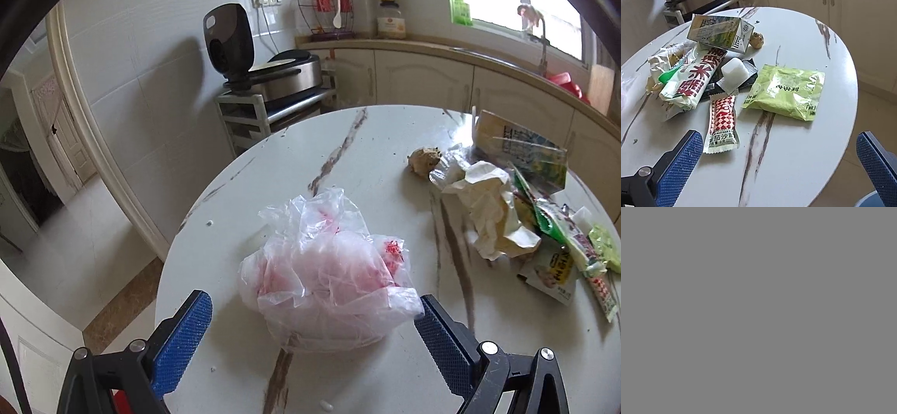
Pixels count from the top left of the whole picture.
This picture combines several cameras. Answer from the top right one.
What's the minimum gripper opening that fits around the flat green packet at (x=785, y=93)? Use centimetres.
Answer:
Around 8.0 centimetres
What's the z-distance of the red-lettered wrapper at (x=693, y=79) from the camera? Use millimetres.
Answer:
Around 210 millimetres
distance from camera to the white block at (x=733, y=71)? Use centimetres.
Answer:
Around 22.1 centimetres
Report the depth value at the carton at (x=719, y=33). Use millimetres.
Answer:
Around 261 millimetres
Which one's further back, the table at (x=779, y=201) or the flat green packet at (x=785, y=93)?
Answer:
The flat green packet
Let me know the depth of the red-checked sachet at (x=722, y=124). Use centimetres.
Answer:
Around 18.2 centimetres
